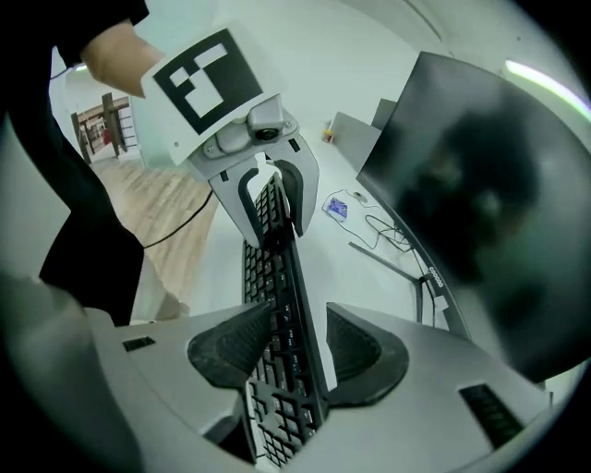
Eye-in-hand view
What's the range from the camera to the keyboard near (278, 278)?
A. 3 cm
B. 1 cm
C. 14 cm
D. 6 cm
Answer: C
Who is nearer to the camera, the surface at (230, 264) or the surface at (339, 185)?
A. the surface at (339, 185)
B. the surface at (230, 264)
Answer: B
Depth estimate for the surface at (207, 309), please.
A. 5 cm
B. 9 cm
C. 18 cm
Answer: C
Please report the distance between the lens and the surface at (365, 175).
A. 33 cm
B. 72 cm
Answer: A
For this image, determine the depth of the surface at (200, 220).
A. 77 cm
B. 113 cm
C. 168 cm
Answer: B
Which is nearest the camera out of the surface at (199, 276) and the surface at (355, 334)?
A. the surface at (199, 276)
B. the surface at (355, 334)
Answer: B
